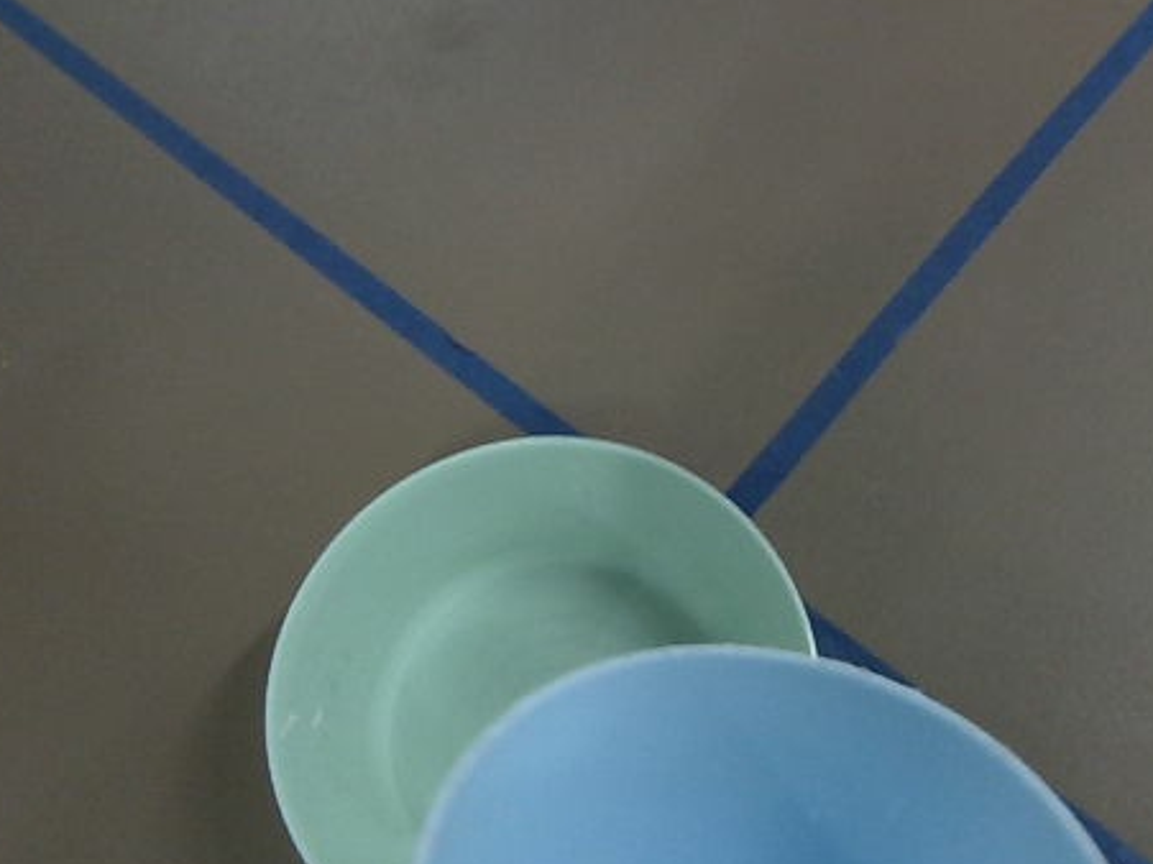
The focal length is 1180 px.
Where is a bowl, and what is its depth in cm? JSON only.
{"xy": [502, 653], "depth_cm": 30.1}
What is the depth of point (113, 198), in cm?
37.7
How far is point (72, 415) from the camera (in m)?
0.345
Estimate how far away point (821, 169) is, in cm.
36.1
